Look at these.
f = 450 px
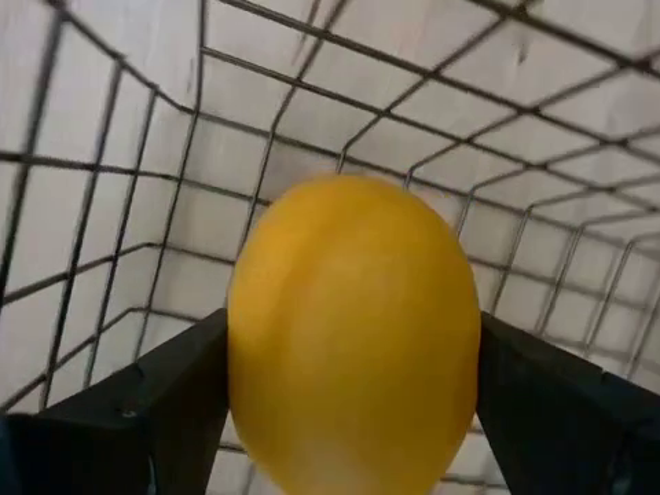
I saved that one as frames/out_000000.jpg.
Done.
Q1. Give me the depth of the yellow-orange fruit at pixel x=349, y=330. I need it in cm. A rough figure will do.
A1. Somewhere near 8 centimeters.

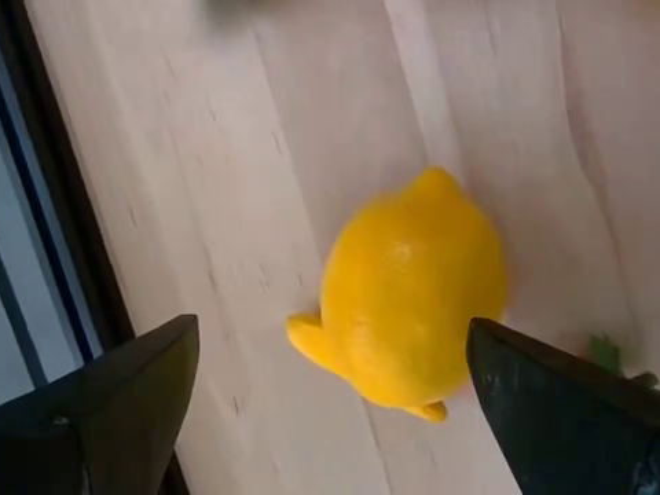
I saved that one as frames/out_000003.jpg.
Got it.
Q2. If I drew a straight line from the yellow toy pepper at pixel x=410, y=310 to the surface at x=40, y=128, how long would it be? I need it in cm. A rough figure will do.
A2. Around 18 centimeters.

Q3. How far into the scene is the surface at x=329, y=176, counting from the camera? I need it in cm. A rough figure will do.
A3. Roughly 17 centimeters.

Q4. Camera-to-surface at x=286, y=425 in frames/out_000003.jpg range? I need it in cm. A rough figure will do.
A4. It's roughly 19 centimeters from the lens.

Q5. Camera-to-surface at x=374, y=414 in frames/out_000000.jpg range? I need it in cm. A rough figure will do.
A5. About 8 centimeters from the camera.

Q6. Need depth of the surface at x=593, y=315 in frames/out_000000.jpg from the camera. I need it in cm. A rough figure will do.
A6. I'd estimate 23 centimeters.

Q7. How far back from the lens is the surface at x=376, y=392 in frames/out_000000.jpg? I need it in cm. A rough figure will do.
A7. Roughly 8 centimeters.

